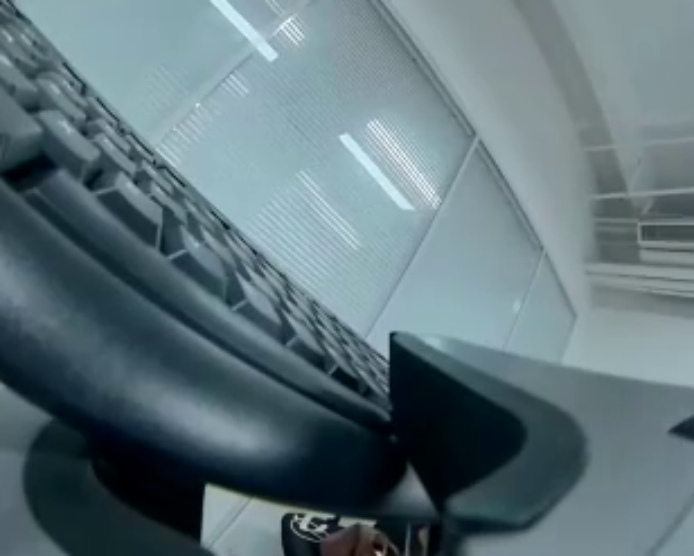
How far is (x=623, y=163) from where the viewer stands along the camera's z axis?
217.3 centimetres

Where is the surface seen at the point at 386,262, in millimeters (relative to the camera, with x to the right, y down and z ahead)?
(157, -60, 1387)

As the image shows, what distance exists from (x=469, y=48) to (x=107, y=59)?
1650 mm

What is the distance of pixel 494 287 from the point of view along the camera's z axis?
1885mm

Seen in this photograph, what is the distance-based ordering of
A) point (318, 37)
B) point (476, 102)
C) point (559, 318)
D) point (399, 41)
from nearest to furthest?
point (318, 37)
point (399, 41)
point (476, 102)
point (559, 318)

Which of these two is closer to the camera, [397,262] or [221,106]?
[221,106]

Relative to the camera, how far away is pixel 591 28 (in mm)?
1457

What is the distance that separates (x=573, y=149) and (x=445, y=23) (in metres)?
1.650

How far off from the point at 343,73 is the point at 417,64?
0.433 metres

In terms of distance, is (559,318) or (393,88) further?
(559,318)

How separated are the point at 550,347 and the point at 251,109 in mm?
2652

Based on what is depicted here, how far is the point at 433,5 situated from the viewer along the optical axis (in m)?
1.263

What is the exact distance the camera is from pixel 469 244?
168.5cm

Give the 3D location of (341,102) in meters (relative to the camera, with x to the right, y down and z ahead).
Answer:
(-0.010, -0.630, 1.124)

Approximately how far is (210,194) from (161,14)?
1.905 ft

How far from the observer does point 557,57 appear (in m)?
1.845

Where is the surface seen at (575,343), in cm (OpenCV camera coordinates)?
(193.0, 64.2, 279.1)

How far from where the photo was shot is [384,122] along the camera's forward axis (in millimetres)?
1252

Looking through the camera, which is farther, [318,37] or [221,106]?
[318,37]

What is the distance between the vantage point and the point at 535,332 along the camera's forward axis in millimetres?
2297

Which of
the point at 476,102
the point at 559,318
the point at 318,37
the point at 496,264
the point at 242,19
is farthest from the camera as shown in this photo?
the point at 559,318

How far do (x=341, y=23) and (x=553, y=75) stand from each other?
6.050ft

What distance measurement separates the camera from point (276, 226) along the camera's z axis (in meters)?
1.085
